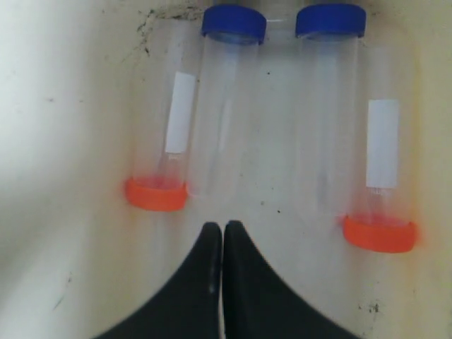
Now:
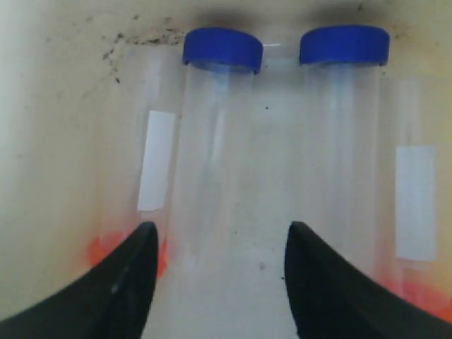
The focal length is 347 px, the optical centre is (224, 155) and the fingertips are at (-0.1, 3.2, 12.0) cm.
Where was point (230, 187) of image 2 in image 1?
[239, 137]
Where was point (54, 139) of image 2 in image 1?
[100, 94]
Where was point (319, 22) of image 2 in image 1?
[312, 1]
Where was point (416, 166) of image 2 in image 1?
[383, 116]
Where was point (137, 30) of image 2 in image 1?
[164, 7]
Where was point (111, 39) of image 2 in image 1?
[145, 13]
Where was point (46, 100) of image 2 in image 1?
[97, 62]
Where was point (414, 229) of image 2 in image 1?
[381, 164]
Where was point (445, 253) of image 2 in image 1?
[404, 181]
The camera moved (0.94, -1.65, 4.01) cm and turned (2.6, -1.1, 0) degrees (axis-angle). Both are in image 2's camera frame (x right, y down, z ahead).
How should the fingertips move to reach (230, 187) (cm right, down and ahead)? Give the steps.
Same point in image 1: (239, 137)
Lens distortion: small
Corrected for the turn = (239, 137) rotated by (-2.6, 1.1, 0) degrees = (246, 153)
Disparity in y = 153 - 187 = -34 px
Pixels from centre = 153 - 155 = -2 px
Depth = (focal length * move down - pixels from centre * move ahead) / disparity = (347 * (-1.65) - (-2) * 4.01) / (-34) = (-572.55 - (-8.02)) / (-34) = -564.53 / (-34) = 16.6 cm
Right of the camera = (x - centre x) * depth / focal length = (230 - 224) * 16.6 / 347 = 0.3 cm
Down from the camera = (y - centre y) * depth / focal length = (187 - 155) * 16.6 / 347 = 1.5 cm
Offset = (right, down, depth) - fingertips = (0.3, 1.5, 16.6) - (-0.1, 3.2, 12.0) = (0.4, -1.7, 4.6) cm
Would closing now pinch that exact spot? no
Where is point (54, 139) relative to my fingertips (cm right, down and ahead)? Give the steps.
Same point in image 1: (100, 94)
Lens distortion: small
Corrected for the turn = (100, 94) rotated by (-2.6, 1.1, 0) degrees = (108, 110)
Disparity in x = 108 - 54 = 54 px
Pixels from centre = 108 - 224 = -116 px
Depth = (focal length * move right - pixels from centre * move ahead) / disparity = (347 * 0.94 - (-116) * 4.01) / 54 = (326.18 - (-465.16)) / 54 = 791.34 / 54 = 14.7 cm
Right of the camera = (x - centre x) * depth / focal length = (54 - 224) * 14.7 / 347 = -7.2 cm
Down from the camera = (y - centre y) * depth / focal length = (139 - 155) * 14.7 / 347 = -0.7 cm
Offset = (right, down, depth) - fingertips = (-7.2, -0.7, 14.7) - (-0.1, 3.2, 12.0) = (-7.1, -3.9, 2.7) cm
Would closing now pinch that exact spot? no
